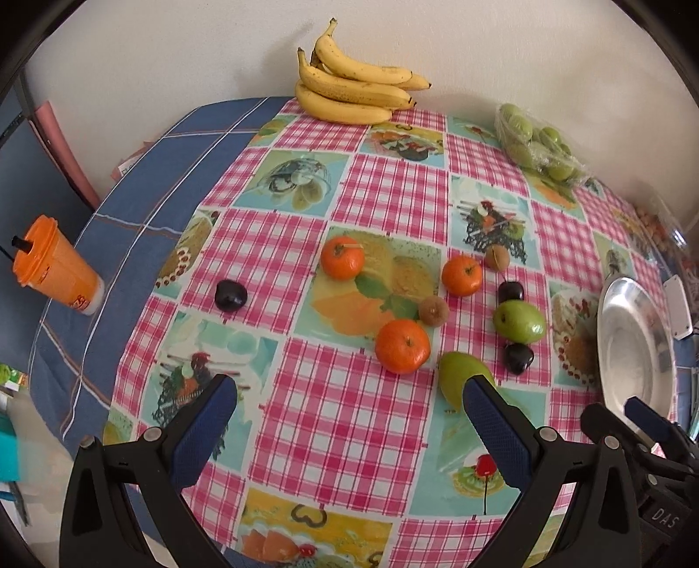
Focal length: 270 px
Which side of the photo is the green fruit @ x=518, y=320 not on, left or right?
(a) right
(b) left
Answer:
(b) left
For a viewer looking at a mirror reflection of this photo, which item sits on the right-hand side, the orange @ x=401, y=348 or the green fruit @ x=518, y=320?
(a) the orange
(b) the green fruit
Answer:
(a) the orange
